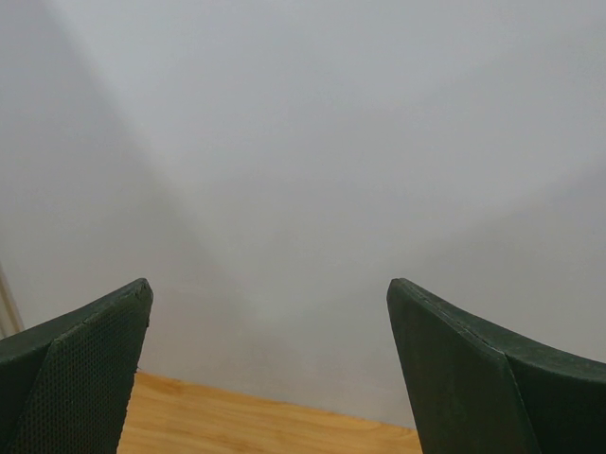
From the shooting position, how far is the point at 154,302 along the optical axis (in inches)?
25.18

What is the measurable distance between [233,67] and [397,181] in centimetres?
22.6

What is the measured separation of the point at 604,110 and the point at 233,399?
668 millimetres

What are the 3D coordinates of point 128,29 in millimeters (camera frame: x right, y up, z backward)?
(-191, 216, -432)

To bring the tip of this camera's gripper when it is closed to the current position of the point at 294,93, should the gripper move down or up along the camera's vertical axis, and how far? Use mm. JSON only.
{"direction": "up", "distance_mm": 167}

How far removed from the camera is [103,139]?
0.502m

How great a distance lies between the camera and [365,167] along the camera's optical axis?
0.485 metres

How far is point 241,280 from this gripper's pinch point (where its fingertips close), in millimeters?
457

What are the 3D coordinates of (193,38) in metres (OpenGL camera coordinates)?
(-0.118, 0.202, -0.430)

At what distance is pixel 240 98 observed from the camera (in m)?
0.459

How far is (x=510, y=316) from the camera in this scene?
1.880ft

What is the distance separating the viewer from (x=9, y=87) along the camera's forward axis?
18.85 inches

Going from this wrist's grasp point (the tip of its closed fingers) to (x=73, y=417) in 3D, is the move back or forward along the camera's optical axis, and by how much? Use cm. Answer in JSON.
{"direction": "back", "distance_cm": 6.4}

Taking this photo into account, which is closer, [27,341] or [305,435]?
[27,341]

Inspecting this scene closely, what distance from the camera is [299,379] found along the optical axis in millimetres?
694

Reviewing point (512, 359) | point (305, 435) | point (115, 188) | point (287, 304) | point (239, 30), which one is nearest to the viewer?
point (512, 359)

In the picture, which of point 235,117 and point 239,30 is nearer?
point 239,30

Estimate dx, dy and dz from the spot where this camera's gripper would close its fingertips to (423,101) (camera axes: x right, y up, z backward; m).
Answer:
(0.137, 0.151, -0.290)

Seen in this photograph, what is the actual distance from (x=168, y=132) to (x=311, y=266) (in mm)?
256

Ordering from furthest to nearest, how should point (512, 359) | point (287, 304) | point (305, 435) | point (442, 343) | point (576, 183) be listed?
point (305, 435) > point (287, 304) > point (576, 183) > point (442, 343) > point (512, 359)

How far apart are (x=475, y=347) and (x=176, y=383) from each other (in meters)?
0.741

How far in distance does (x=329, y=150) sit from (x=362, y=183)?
0.186 feet

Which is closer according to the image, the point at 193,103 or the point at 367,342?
the point at 193,103

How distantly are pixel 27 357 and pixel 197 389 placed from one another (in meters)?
0.724

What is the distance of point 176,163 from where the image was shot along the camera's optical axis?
0.508m

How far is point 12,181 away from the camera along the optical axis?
0.549 meters

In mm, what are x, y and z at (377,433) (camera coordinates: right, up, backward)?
(126, -355, -705)
